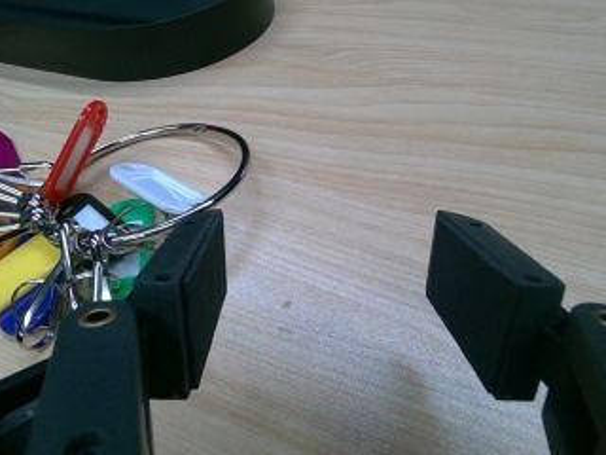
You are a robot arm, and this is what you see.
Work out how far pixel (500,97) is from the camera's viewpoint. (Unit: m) The depth is 0.199 m.
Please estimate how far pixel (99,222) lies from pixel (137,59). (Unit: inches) About 4.4 in apart.
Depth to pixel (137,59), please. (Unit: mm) Looks like 220 mm.
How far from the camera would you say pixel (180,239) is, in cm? The depth is 8.5 cm.
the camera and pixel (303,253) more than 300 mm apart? Nope.
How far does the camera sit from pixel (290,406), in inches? The camera is 4.5 in from pixel (290,406).
